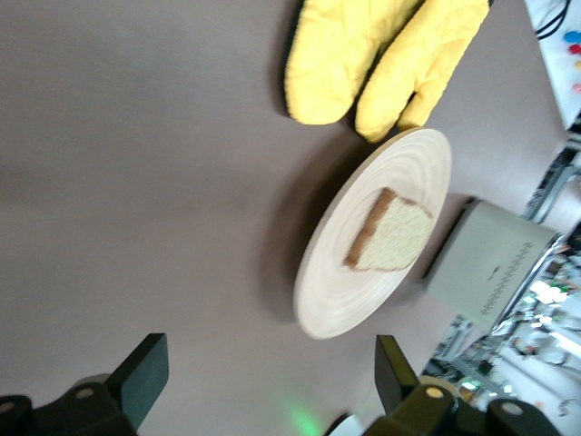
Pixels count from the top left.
Prompt: How much farther forward along the approach axis is the plate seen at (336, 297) than the fingertips? I need it in centimeters.
Response: 30.2 centimetres

Prompt: Lateral offset direction of the plate relative to the TCP: left or right?
Response: Right

